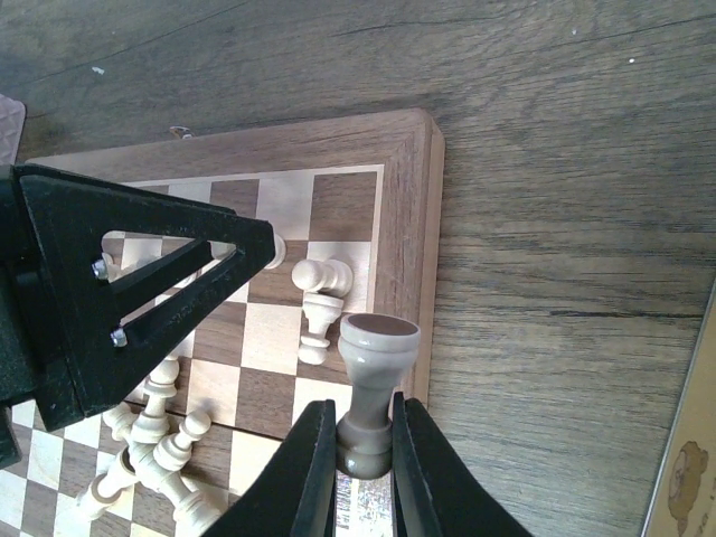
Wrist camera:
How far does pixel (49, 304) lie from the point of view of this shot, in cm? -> 10.9
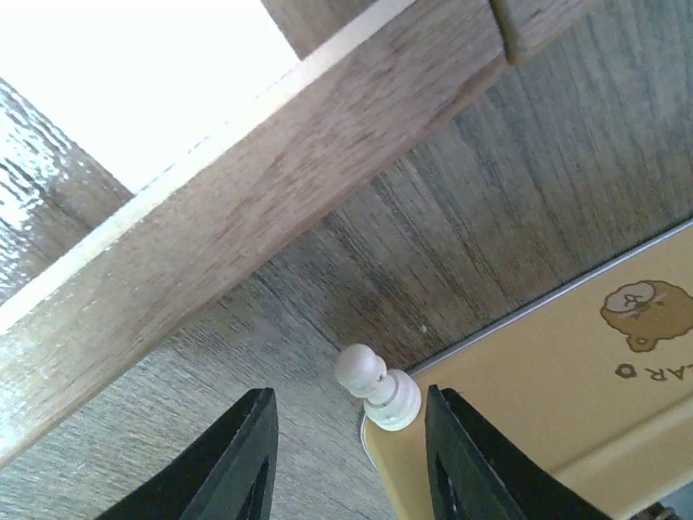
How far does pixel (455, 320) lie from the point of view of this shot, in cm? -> 12.6
